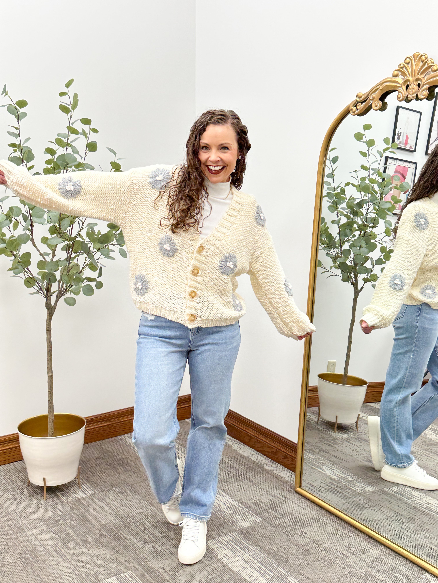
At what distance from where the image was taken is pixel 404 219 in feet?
5.61

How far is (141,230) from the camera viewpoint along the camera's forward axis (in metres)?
1.63

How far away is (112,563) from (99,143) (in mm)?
1730

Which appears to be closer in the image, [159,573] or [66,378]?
[159,573]

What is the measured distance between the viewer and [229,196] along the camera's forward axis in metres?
1.67

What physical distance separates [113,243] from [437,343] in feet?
4.66

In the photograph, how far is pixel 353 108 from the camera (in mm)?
1833

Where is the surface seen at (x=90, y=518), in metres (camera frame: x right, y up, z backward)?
(-0.47, -0.83, -1.91)

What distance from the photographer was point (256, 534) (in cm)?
184

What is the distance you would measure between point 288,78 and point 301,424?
4.74 ft

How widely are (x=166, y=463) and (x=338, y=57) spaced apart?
1.61 metres

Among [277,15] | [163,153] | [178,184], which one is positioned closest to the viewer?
[178,184]

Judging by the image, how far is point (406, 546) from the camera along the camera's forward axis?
5.73 feet

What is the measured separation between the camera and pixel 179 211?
5.09ft

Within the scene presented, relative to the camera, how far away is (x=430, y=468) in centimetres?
173

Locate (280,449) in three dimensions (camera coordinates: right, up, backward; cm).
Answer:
(28, -72, -236)

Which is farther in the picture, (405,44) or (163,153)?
(163,153)

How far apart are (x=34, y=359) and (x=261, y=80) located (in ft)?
5.32

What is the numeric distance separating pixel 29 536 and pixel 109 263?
1231 mm

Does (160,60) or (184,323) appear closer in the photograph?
(184,323)

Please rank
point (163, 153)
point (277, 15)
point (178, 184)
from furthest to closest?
1. point (163, 153)
2. point (277, 15)
3. point (178, 184)

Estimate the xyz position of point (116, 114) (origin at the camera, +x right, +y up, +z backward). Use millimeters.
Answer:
(-480, 831, -2443)

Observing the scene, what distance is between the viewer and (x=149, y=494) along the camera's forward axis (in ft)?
6.82
